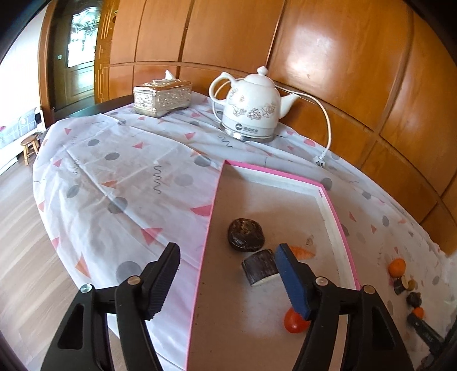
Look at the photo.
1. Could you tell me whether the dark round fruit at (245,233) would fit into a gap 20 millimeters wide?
No.
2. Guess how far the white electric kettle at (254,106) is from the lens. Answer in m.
0.360 meters.
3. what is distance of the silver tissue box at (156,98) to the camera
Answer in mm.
402 millimeters.
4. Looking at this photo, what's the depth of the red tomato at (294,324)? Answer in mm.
122 millimeters.
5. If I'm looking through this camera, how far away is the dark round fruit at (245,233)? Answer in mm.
185 millimeters.
